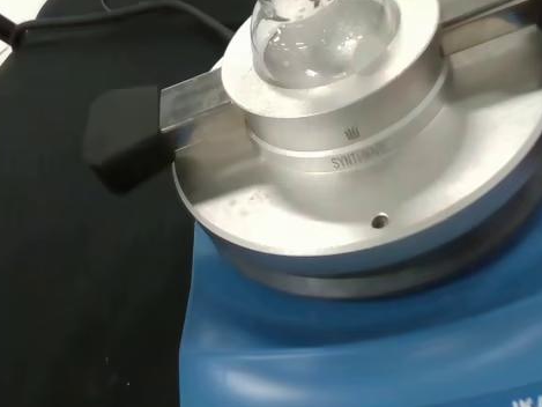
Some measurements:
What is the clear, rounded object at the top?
A glass flask
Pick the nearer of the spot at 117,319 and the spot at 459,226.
The spot at 459,226.
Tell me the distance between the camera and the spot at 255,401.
239 mm.
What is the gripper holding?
No gripper can be clearly seen, so I can't tell whether it's holding anything.
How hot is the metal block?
I can't tell its temperature from a photo.
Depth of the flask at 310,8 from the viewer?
229 mm.
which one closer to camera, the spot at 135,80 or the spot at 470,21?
The spot at 470,21.
